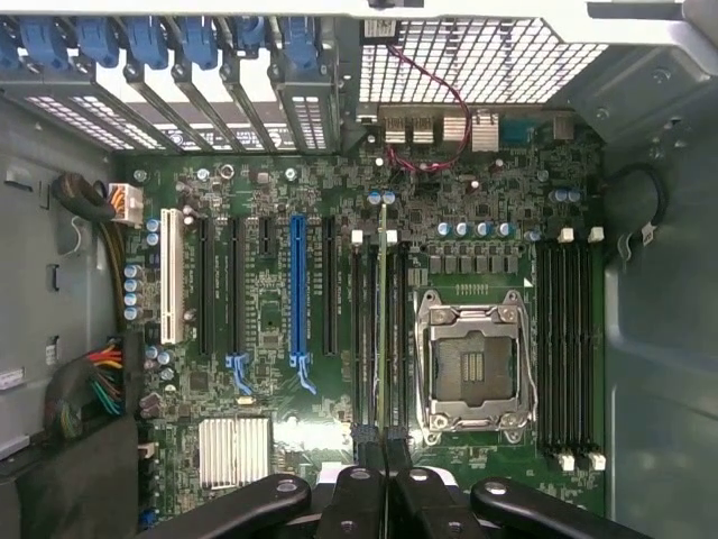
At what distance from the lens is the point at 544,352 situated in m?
0.295

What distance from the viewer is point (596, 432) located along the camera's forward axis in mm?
298

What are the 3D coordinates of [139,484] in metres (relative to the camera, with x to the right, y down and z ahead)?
(-0.141, 0.135, 0.282)

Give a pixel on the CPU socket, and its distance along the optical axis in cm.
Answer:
(473, 366), 29.5 cm

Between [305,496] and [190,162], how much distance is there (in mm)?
260

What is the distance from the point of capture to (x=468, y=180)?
297 mm

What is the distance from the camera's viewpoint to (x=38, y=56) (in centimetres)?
17.6

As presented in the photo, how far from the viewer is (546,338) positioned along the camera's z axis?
29.5cm

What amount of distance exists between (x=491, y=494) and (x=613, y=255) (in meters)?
0.256

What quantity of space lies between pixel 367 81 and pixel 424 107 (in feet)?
0.158

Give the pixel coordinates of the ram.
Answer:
[384,326]

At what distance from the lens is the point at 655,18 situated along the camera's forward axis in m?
0.167

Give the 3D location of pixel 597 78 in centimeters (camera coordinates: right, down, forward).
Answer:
(12.0, -9.9, 21.9)

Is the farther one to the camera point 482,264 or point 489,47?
point 482,264

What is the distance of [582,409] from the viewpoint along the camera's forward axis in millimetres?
296

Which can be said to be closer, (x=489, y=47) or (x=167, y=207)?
(x=489, y=47)

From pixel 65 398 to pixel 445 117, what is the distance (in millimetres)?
263

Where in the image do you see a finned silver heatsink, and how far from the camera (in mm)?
[235, 449], 284 mm

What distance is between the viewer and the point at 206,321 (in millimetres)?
288

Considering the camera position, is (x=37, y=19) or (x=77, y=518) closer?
(x=37, y=19)
